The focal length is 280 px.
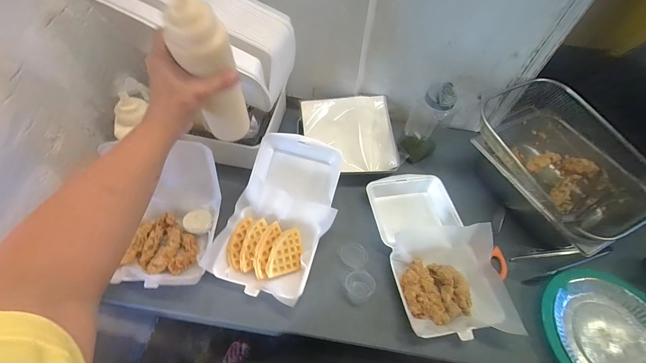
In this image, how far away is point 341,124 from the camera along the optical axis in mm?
745

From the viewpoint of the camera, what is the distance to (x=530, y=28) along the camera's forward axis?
0.577 meters

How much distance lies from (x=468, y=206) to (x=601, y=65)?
86.6cm

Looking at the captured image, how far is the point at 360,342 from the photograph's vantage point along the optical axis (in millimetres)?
516

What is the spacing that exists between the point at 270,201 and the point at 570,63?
135.0 centimetres

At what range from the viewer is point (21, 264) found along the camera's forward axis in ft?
0.719

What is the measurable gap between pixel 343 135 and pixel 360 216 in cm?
23.3

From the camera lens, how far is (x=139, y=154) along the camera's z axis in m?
0.300

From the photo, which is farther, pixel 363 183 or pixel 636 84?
pixel 636 84

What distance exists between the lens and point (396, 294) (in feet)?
1.738

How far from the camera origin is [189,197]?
23.63 inches

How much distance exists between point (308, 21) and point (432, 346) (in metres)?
0.709

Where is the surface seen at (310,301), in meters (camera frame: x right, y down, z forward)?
(-0.024, 0.235, 0.541)

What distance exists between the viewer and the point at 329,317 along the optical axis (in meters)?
0.528

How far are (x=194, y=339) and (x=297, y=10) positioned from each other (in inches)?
46.13

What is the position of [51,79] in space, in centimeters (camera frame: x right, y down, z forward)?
(-54.7, -20.6, 55.9)

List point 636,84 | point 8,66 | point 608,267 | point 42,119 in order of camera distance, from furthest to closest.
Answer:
1. point 636,84
2. point 608,267
3. point 42,119
4. point 8,66

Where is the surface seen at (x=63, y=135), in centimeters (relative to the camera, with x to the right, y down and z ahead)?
(-55.8, -9.8, 59.6)

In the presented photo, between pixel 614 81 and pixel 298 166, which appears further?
pixel 614 81

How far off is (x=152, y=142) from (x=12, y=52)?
43.8 cm

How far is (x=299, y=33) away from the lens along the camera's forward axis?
0.646 metres

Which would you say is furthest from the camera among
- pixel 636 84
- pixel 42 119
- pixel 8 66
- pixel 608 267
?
pixel 636 84

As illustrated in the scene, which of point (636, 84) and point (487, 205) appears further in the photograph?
point (636, 84)
